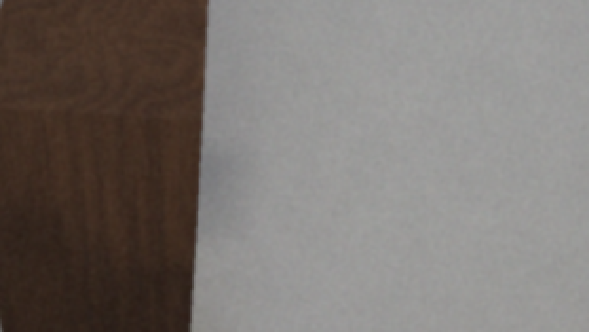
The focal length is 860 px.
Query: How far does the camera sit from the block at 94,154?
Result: about 13.0 cm
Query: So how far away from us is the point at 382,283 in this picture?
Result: about 23.4 cm
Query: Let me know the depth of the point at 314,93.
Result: about 19.1 cm
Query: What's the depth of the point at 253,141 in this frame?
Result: about 19.9 cm
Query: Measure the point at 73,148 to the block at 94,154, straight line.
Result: about 0.3 cm
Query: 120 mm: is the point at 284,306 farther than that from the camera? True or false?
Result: true
